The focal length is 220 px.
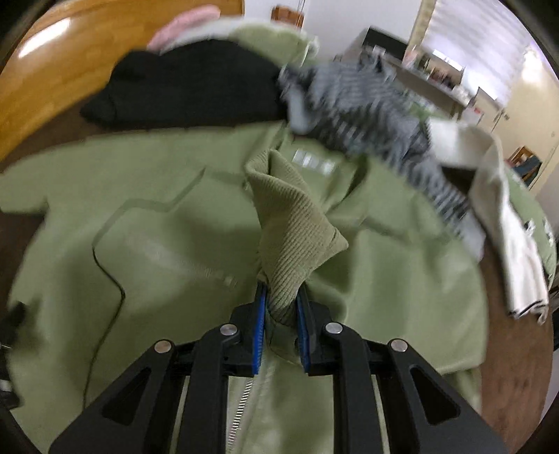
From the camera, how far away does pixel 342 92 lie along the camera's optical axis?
1.326 feet

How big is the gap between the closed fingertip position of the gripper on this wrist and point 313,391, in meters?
0.092

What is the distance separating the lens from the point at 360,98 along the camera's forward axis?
41.7 cm

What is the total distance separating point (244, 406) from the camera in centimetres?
12.4

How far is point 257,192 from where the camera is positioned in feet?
0.411

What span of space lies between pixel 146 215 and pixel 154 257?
0.182 ft

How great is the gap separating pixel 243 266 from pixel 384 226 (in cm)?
18.3

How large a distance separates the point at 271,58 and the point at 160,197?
18.17 inches

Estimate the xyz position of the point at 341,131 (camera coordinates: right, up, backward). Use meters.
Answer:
(0.116, 0.188, -0.351)

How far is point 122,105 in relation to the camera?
0.321 meters

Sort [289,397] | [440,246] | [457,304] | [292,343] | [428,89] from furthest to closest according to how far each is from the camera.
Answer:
1. [428,89]
2. [440,246]
3. [457,304]
4. [289,397]
5. [292,343]

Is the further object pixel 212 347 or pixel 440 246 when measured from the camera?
pixel 440 246

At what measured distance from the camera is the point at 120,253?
0.560 ft

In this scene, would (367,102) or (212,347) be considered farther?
(367,102)

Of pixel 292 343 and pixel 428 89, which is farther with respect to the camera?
pixel 428 89

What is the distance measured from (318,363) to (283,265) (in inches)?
2.10

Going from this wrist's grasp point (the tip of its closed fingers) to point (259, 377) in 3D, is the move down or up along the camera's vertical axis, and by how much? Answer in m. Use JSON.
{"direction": "down", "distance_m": 0.076}

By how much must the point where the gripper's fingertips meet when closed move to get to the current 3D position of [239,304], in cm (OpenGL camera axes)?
(-3.4, -2.4, -4.7)

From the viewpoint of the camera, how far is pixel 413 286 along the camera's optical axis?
20.6 cm

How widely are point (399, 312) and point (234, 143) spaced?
31.6cm

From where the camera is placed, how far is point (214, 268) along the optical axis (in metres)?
0.191

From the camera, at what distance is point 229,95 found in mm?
373

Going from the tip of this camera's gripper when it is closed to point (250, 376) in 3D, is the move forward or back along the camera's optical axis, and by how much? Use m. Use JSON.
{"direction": "back", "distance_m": 0.064}

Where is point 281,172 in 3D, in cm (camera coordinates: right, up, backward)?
(0.2, 3.7, -12.8)

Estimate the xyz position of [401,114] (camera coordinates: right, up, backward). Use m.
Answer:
(0.273, 0.264, -0.366)

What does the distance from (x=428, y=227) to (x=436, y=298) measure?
0.388 feet

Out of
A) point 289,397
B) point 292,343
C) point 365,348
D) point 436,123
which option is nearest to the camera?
point 365,348
